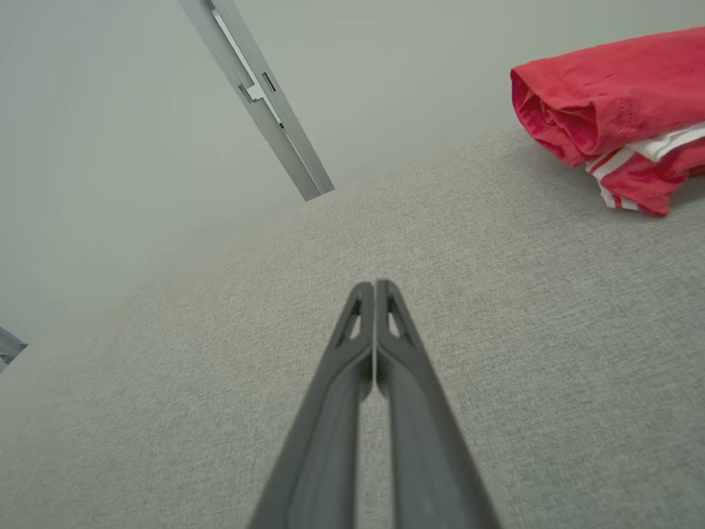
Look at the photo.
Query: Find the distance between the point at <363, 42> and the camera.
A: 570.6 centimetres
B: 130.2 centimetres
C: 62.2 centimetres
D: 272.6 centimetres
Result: C
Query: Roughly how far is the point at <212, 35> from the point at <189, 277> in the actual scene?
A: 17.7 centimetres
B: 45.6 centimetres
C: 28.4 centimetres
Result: B
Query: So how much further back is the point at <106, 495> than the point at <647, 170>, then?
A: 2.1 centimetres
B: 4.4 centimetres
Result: B
